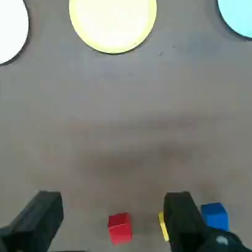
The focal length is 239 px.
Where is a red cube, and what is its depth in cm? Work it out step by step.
Location: (119, 227)
Opposite edges: (108, 230), (131, 227)
Size in pixels = √((131 - 108)² + (230 - 227)²) = 23 px
Actual size ≈ 5.5 cm
Depth = focal length · actual size / size in pixels = 239 · 5.5 / 23 = 57.2 cm
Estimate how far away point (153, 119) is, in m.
0.562
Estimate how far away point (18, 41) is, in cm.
51.6
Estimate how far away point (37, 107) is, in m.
0.554
